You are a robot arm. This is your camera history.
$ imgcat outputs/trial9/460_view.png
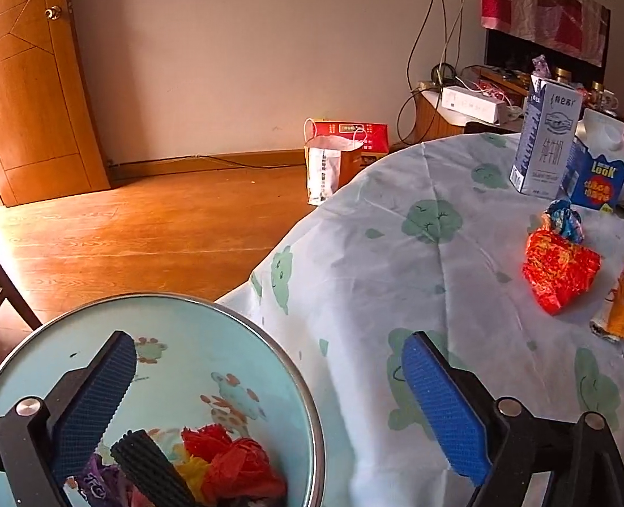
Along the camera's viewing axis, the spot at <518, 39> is 1267 mm out.
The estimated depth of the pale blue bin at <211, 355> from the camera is 260 mm.
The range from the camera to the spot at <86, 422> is 68 mm.
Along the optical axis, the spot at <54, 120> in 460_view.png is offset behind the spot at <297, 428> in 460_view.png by 1110 mm.
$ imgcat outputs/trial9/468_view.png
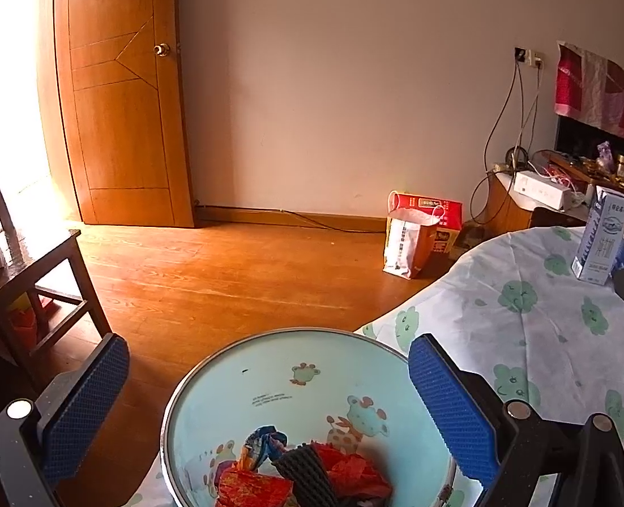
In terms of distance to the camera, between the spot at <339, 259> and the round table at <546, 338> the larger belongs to the spot at <339, 259>.
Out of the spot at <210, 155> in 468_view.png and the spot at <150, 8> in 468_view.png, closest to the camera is the spot at <150, 8> in 468_view.png.
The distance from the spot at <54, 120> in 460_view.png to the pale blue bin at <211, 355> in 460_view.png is 1747 mm.
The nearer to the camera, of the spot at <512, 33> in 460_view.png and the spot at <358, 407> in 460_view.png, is the spot at <358, 407> in 460_view.png.
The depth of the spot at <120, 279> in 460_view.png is 1122 mm.
